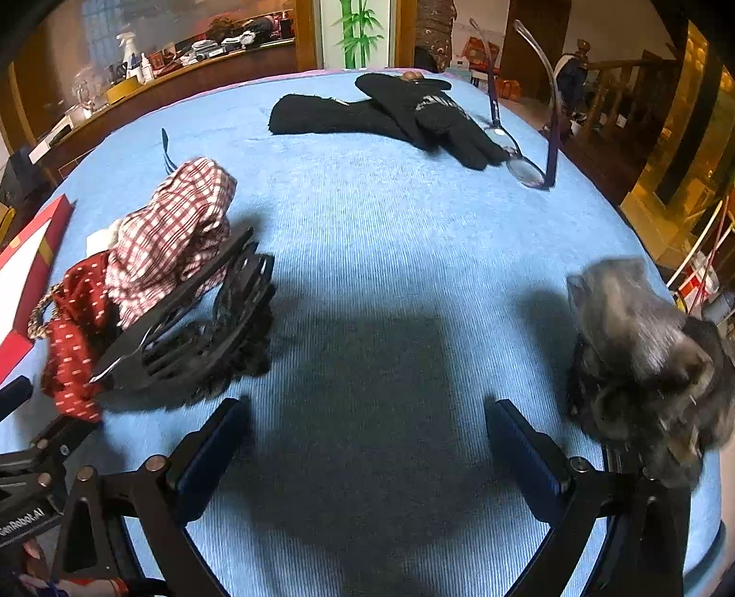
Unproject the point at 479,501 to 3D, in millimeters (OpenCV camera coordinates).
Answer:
(45, 79, 89)

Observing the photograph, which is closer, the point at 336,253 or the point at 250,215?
the point at 336,253

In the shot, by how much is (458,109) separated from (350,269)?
22.1 centimetres

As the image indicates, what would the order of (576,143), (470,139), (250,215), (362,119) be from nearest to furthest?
(250,215) → (470,139) → (362,119) → (576,143)

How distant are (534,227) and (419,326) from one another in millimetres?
125

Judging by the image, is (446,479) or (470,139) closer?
(446,479)

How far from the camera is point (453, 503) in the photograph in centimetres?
8.9

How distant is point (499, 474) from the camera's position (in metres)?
0.095

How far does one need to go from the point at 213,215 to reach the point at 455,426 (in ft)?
0.457

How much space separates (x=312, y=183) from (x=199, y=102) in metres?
0.479

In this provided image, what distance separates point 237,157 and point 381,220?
6.94 inches

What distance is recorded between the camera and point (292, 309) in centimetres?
14.2

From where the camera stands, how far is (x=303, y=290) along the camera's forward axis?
0.487ft

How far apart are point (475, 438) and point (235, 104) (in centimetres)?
52.9

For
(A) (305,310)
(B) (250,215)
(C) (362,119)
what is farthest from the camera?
(C) (362,119)

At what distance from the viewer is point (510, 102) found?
9.401 ft

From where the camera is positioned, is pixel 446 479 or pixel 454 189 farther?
pixel 454 189

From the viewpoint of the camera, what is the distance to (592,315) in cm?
8.0

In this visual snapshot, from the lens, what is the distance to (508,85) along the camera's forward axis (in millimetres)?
2752

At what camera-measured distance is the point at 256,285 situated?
9.4 cm

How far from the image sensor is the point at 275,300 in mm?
145

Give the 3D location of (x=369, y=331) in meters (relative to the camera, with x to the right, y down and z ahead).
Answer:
(0.001, 0.015, 0.135)

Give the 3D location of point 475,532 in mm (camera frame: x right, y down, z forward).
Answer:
(42, 90, 81)
